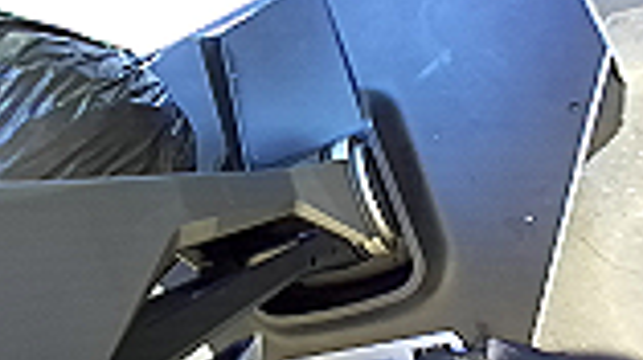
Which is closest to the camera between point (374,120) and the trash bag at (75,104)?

trash bag at (75,104)

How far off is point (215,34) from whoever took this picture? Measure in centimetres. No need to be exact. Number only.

55

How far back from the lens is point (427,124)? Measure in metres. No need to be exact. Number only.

0.38

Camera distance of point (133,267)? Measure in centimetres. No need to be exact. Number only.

13

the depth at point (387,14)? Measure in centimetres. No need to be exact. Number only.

41

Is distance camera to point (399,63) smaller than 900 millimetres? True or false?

True

